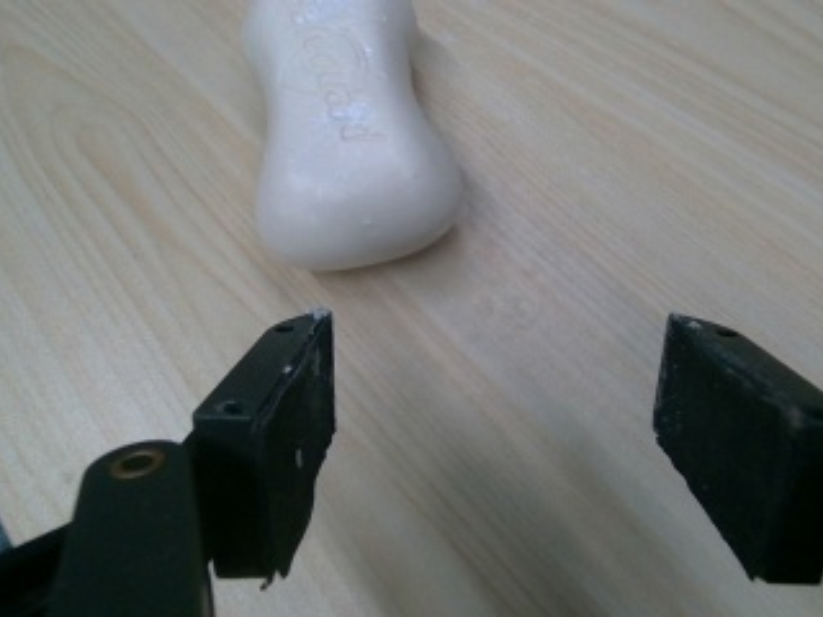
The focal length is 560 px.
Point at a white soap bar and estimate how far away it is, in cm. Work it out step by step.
Pixel: (361, 191)
Edges: (267, 137), (431, 126)
Span in the image = sqrt((431 - 267)**2 + (137 - 126)**2) = 164 px
Physical span ~ 4.0 cm
Depth = focal length * physical span / span in the image = 560 * 4.0 / 164 = 13.7 cm
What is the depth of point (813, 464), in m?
0.064
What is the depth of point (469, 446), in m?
0.133
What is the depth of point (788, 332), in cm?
14.1
